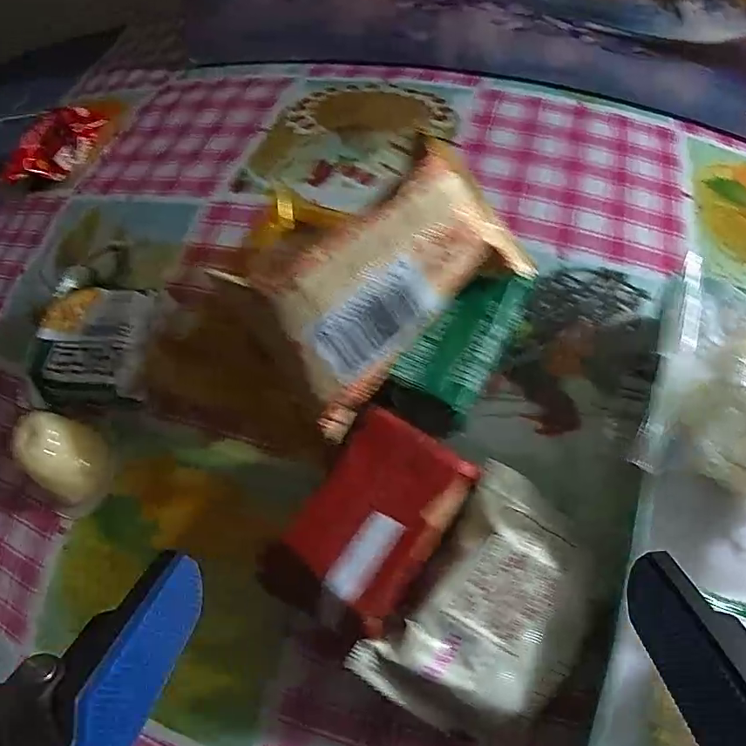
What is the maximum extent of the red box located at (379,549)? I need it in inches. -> 2.7 inches.
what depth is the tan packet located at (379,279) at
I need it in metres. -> 0.157 metres.
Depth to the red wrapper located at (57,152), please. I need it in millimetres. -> 273 millimetres.
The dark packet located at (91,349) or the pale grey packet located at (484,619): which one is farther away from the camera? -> The dark packet.
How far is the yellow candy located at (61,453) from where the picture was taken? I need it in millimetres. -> 182 millimetres.
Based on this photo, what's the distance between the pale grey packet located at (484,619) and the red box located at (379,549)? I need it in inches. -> 1.5 inches.
